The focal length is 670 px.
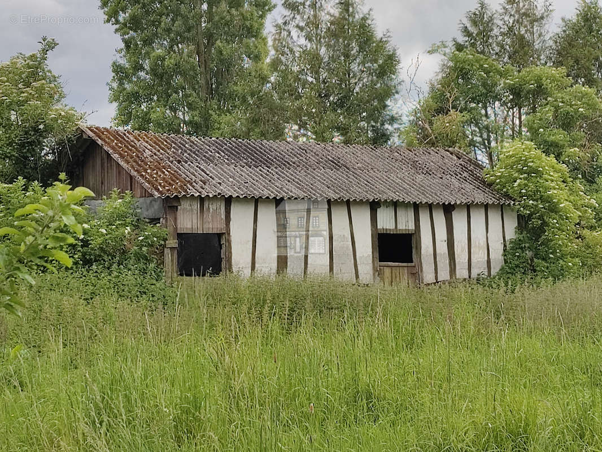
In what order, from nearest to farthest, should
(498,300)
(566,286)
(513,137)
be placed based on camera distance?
1. (498,300)
2. (566,286)
3. (513,137)

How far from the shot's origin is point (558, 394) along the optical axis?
5152 millimetres

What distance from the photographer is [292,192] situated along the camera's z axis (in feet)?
46.9

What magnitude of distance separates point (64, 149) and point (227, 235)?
5636mm

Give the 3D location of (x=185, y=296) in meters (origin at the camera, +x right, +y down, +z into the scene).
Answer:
(-1.56, 0.96, 8.99)

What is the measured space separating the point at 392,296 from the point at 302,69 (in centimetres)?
2069

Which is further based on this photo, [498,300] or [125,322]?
[498,300]

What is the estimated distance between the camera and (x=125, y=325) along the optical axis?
7039mm

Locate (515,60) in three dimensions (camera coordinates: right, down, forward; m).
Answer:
(9.11, -7.02, 28.33)

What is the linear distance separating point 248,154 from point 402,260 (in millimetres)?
4876

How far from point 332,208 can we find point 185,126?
1413 centimetres

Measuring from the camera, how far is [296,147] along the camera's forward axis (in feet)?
59.3

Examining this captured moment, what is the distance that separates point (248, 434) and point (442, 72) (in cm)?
2549

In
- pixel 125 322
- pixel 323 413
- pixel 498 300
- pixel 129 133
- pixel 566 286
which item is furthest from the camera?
pixel 129 133

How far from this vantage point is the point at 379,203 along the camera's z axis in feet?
50.9

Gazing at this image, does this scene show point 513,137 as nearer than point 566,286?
No

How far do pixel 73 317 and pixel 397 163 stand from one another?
1219cm

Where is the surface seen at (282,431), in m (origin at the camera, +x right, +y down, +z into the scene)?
(-0.12, 1.30, 4.22)

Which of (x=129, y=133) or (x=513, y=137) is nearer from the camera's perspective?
(x=129, y=133)

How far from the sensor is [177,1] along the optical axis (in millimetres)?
27141

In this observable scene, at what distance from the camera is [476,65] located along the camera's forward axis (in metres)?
25.1

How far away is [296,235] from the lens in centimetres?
1453

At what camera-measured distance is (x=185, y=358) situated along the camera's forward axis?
5.21m
